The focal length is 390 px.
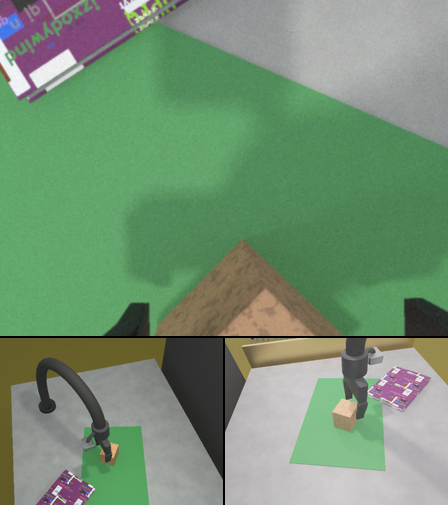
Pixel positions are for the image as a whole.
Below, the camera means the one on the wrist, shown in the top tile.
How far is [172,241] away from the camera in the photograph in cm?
20.3

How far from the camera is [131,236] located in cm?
20.2

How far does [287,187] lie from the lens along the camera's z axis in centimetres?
20.6

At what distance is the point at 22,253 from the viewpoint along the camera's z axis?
0.653ft

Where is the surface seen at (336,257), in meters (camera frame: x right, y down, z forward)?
(0.057, 0.045, 0.209)

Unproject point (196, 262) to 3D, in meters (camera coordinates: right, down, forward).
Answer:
(-0.015, 0.049, 0.205)

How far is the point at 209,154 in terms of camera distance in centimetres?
20.2

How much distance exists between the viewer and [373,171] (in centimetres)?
20.8

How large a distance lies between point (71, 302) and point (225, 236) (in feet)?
0.29

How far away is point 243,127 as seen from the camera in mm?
202

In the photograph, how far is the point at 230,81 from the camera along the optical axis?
0.658 feet

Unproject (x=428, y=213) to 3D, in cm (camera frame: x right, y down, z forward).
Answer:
(10.2, 2.3, 21.1)

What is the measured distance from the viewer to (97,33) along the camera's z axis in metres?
0.18
